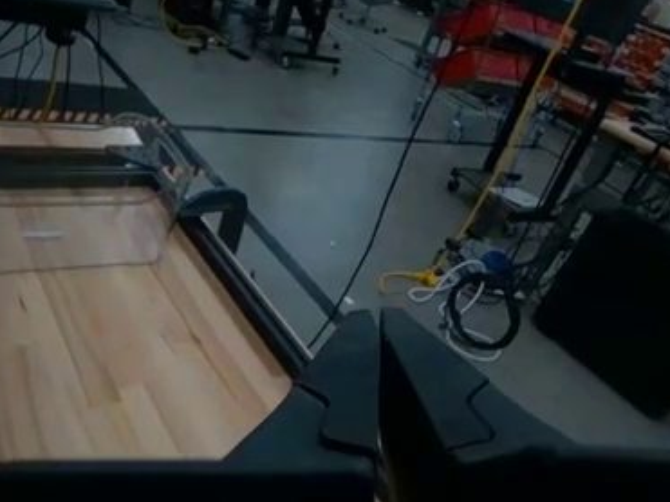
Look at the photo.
Prompt: distance camera the point at 275,394
Response: 1.7 feet

Prompt: Say how far the point at 488,436 is from the point at 316,33.
Response: 15.7 feet

Prompt: How far apart are the point at 515,208 and the point at 320,163 in real space, point to point?
Response: 3.4 feet

